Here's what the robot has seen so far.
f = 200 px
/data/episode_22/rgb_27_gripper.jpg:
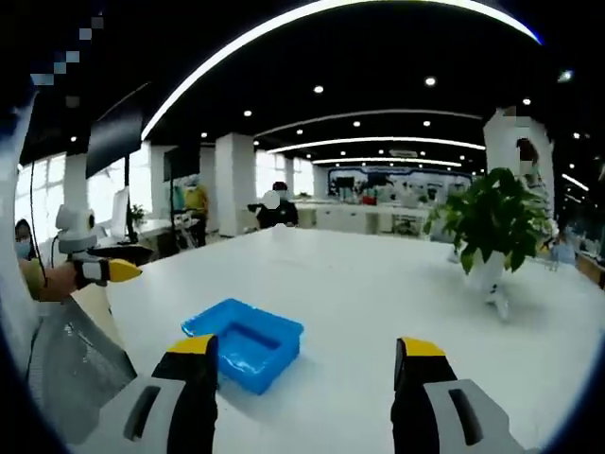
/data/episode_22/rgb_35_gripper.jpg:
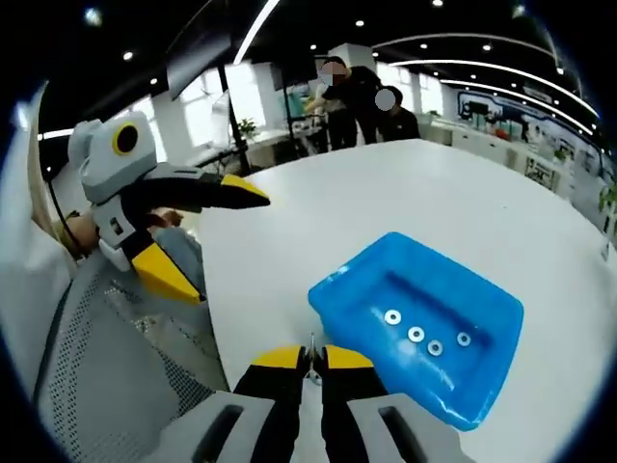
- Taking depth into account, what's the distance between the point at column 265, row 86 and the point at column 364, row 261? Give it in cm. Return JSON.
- {"estimate_cm": 446.6}
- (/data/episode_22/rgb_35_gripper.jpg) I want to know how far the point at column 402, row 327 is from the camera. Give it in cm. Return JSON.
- {"estimate_cm": 17.4}
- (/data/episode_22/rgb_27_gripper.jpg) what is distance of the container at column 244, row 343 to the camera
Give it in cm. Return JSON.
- {"estimate_cm": 31.0}
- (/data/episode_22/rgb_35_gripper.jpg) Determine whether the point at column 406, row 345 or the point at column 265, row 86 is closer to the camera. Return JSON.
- {"estimate": "point at column 406, row 345"}
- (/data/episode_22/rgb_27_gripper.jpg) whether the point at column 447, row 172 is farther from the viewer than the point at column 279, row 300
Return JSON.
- {"estimate": true}
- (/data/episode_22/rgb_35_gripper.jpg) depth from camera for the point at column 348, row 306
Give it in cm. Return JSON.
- {"estimate_cm": 19.9}
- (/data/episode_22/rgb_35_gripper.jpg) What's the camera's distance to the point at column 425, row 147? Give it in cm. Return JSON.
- {"estimate_cm": 78.3}
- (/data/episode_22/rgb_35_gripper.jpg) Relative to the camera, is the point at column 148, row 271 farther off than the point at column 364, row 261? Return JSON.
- {"estimate": false}
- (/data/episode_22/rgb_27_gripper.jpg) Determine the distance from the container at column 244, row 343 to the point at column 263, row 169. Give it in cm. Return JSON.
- {"estimate_cm": 531.4}
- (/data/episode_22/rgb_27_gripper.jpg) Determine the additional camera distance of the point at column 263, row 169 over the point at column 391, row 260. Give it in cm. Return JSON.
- {"estimate_cm": 439.7}
